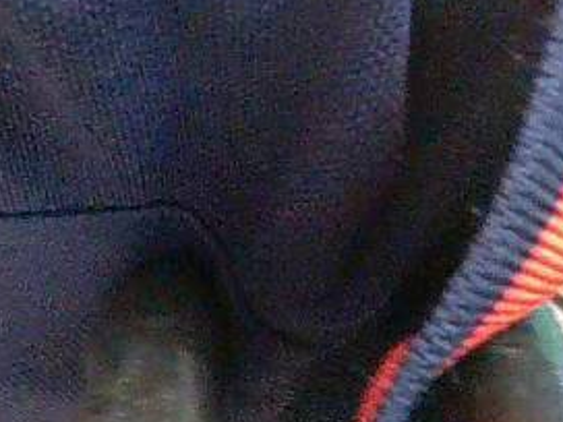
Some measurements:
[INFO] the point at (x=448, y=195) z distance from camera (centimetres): 7.0
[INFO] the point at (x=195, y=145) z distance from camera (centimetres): 8.3
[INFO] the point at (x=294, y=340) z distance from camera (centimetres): 9.1
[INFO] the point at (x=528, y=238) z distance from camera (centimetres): 6.2
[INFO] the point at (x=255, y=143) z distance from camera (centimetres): 8.0
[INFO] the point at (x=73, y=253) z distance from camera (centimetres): 9.2
